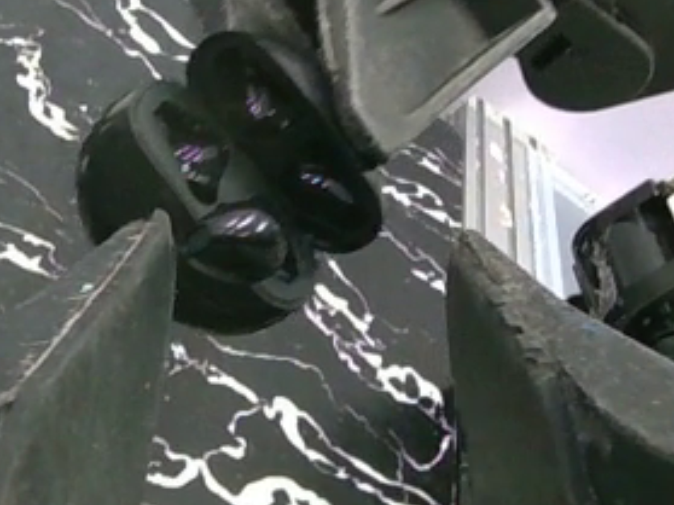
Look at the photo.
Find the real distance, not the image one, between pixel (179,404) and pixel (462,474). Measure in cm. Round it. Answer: 16 cm
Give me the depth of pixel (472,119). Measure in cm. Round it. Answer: 76 cm
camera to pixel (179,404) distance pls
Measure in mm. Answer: 409 mm
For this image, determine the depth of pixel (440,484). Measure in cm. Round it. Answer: 48 cm
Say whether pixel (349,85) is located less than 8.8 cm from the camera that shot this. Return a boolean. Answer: false
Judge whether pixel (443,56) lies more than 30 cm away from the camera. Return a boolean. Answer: false
